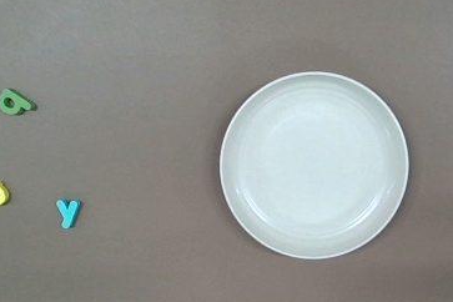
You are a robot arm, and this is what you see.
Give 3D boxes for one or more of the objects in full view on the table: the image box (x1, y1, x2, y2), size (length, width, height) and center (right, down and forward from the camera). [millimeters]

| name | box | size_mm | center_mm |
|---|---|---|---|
| white plate | [220, 72, 408, 260] | [194, 193, 20] | [94, 18, 516] |

